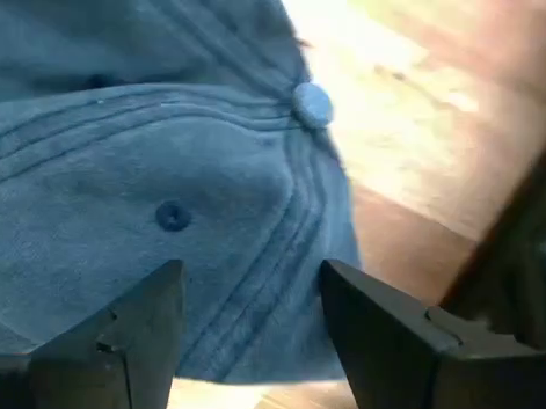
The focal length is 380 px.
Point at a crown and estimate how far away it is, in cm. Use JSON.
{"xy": [193, 174], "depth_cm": 10.6}
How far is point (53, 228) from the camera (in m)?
0.10
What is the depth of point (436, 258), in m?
0.17
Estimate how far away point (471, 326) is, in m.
0.07
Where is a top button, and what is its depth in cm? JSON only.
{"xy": [312, 104], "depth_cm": 12.9}
